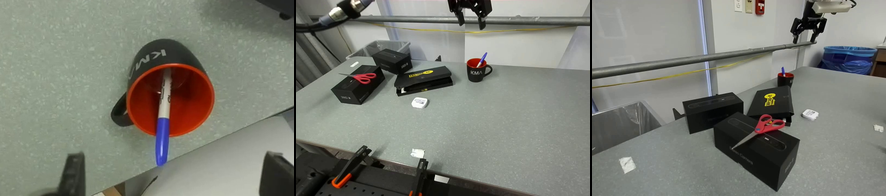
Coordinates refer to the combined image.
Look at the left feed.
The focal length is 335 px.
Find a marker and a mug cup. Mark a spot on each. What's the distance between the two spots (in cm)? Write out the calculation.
Marker: at (163, 117), depth ~ 35.5 cm
Mug cup: at (197, 102), depth ~ 36.9 cm
Gap across the image ~ 4.3 cm
Depth gap = 36.9 - 35.5 = 1.4 cm
Total distance = sqrt(gap across the image**2 + depth gap**2) = sqrt(4.3**2 + 1.4**2) = 4.5 cm
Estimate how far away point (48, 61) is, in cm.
41.4
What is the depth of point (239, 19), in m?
0.372
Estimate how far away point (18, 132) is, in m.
0.483
